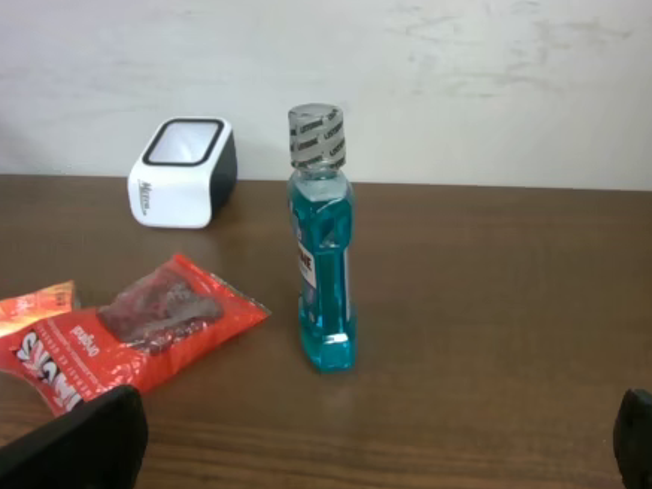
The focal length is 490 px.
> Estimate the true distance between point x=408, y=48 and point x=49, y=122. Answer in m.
I get 0.478m.
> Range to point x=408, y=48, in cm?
Point x=408, y=48 sits about 54.1cm away.
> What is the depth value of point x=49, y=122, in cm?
Point x=49, y=122 sits about 67.3cm away.
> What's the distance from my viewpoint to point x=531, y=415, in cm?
Maybe 29.5cm.
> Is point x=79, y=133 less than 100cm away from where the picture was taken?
Yes.
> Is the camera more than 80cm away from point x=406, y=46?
No.
